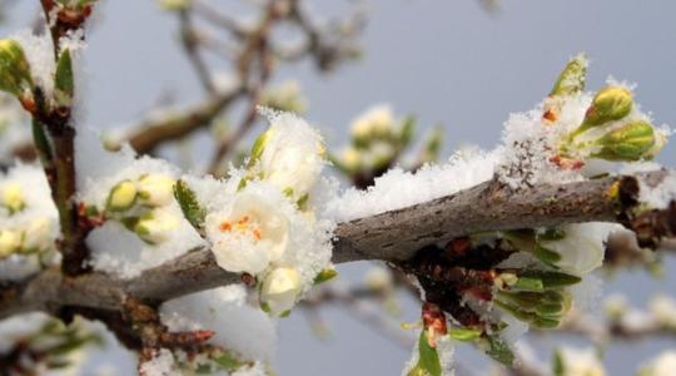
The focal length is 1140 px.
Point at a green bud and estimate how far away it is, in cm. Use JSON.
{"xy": [627, 143], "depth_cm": 22.0}
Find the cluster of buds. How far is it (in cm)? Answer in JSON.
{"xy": [614, 129], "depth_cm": 22.2}
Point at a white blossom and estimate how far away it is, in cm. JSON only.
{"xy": [289, 154], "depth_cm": 22.8}
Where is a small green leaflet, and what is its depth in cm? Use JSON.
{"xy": [189, 204], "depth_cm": 21.9}
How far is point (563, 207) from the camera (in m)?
0.203
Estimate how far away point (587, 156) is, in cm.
22.1
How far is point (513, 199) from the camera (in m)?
0.210
